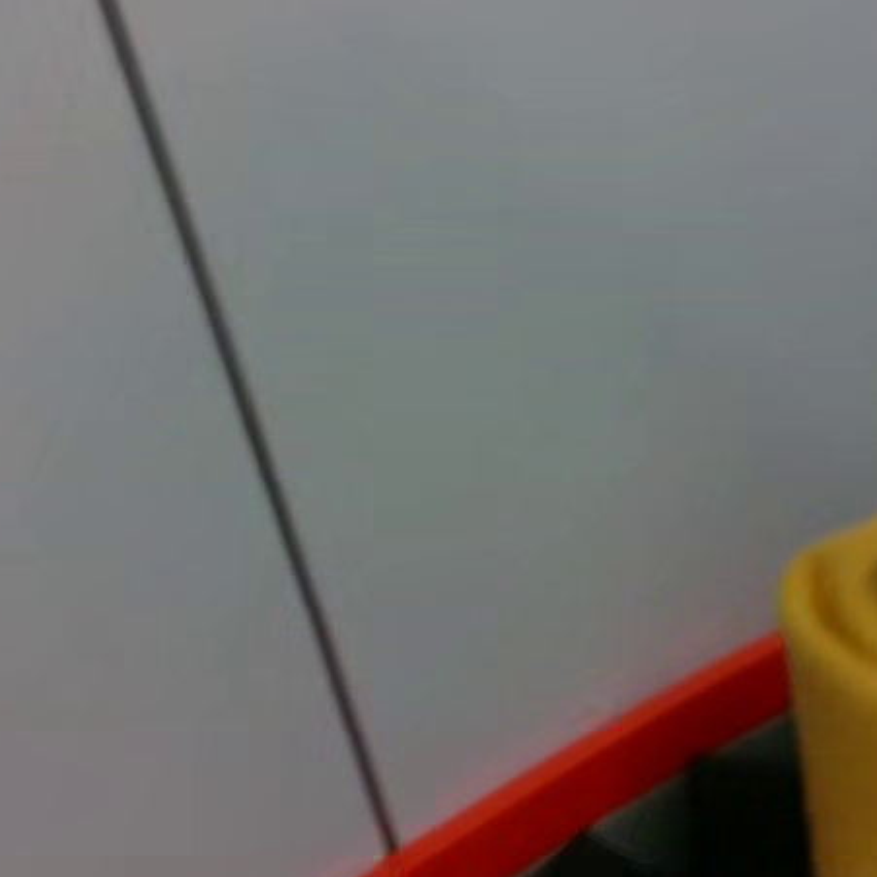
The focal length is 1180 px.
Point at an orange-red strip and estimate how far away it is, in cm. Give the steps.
Location: (588, 782)
Edge pixels: (533, 766), (575, 834)
Size in pixels = √((575 - 533)² + (834 - 766)²) = 80 px
True size ≈ 3.1 cm
Distance from the camera = focal length × true size / size in pixels = 1180 × 3.1 / 80 = 45.7 cm
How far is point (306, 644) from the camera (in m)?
0.415
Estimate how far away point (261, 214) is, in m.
0.371
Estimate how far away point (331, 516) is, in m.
0.407
